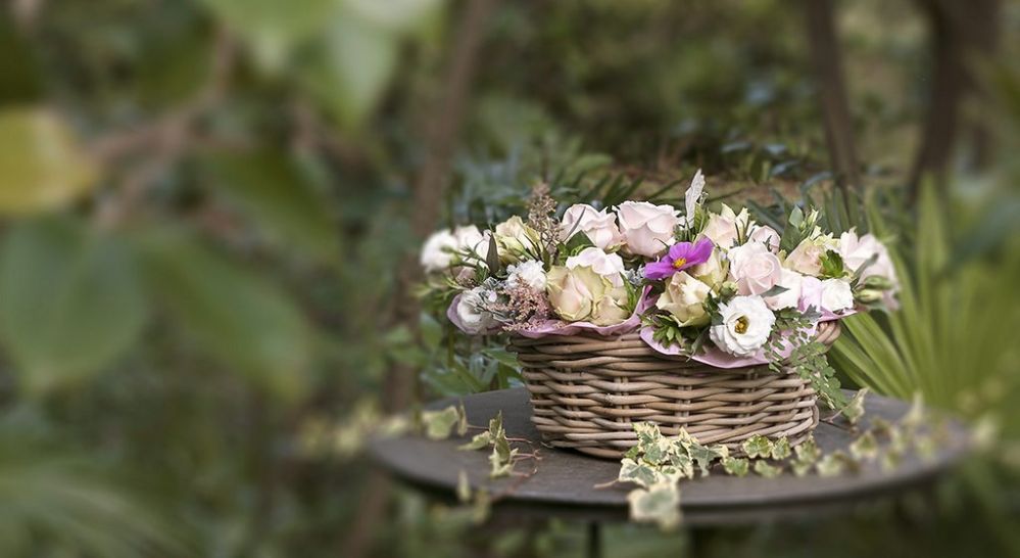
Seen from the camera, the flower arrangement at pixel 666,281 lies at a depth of 153.2cm.
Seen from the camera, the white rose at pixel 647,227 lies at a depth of 155.2cm.
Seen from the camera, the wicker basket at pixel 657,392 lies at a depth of 152.5cm.
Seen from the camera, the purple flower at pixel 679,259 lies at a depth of 152.3cm.
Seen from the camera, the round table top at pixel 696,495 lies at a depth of 148.6cm.
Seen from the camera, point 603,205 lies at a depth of 159.6cm.
